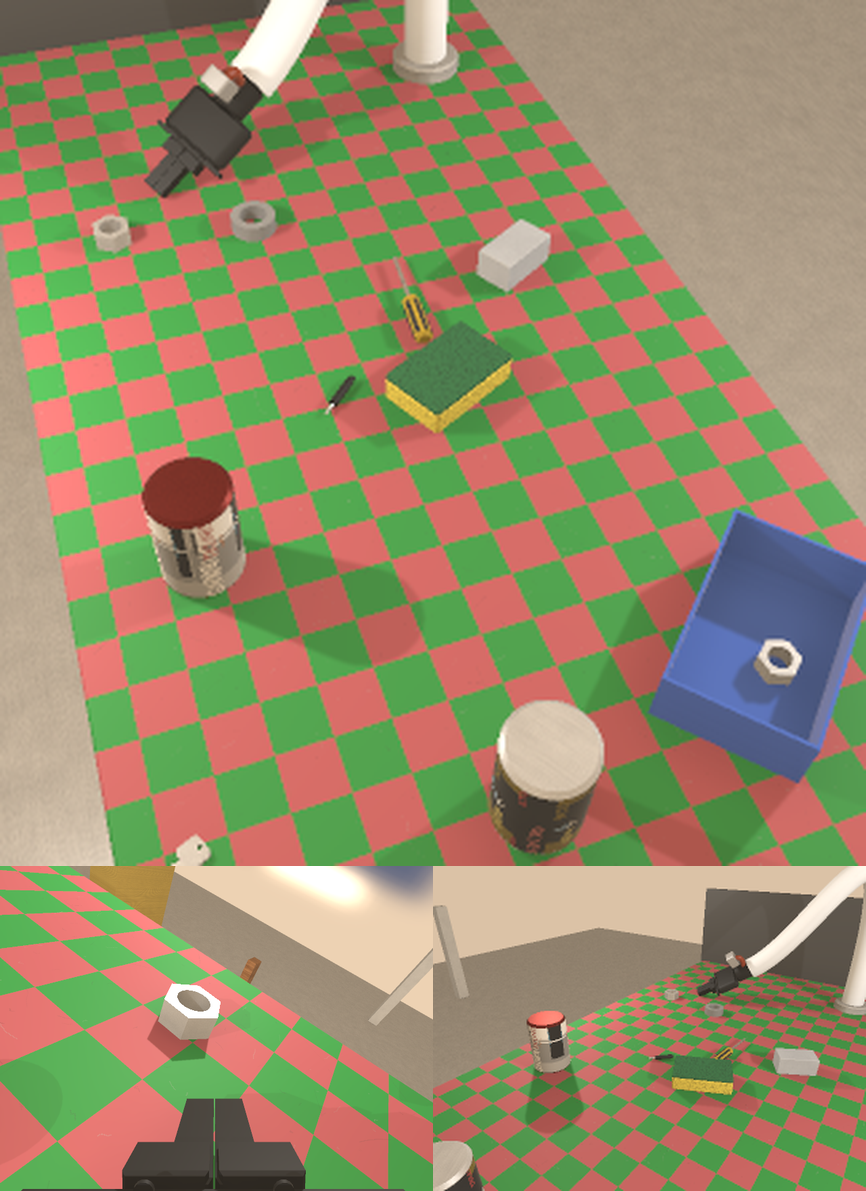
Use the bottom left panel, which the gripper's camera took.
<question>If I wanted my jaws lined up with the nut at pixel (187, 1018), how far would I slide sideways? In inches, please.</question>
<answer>Left by 0.7 inches.</answer>
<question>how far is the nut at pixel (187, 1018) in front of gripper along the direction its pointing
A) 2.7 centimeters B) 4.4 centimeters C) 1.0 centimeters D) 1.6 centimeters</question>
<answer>B</answer>
